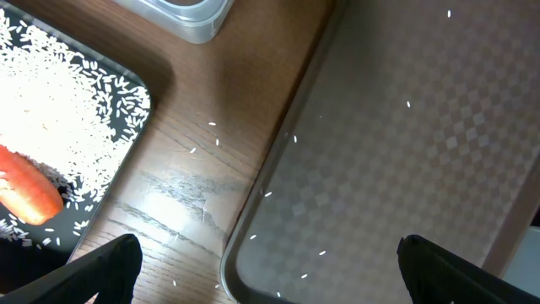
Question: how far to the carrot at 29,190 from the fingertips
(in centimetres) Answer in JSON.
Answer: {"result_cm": 21.4}

